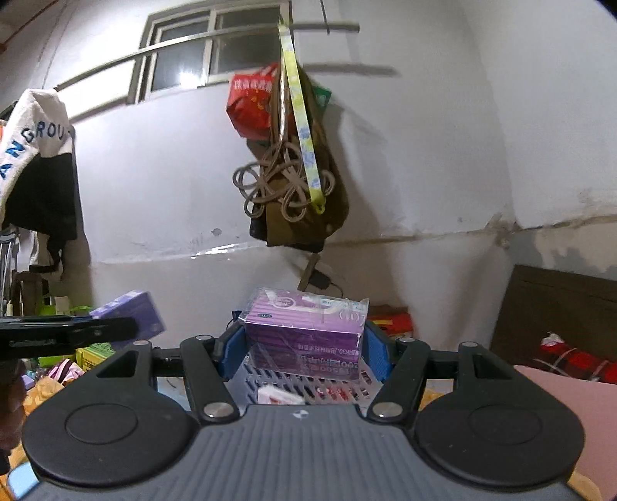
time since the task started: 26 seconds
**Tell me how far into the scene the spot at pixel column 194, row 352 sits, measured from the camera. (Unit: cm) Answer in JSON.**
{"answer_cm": 8.8}

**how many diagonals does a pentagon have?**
a pentagon has five diagonals.

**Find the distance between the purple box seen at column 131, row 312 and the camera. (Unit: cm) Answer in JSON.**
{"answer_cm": 19.9}

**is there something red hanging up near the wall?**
yes, there's a red bag hanging up there.

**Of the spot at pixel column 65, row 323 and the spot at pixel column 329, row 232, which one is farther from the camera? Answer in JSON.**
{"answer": "spot at pixel column 329, row 232"}

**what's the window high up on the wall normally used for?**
it's normally used to let in light and fresh air.

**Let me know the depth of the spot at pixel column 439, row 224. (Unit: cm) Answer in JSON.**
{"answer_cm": 99.0}

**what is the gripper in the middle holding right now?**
it's holding a purple box wrapped in clear plastic.

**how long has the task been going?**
it's been going for 26 seconds.

